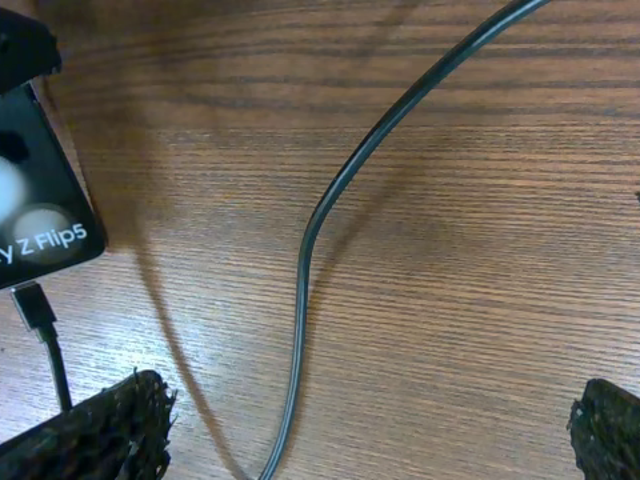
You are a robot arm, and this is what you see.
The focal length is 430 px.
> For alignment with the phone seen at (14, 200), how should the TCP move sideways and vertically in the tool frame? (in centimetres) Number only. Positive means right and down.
-15.3, -1.1
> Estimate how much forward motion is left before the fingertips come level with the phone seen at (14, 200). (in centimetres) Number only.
9.7
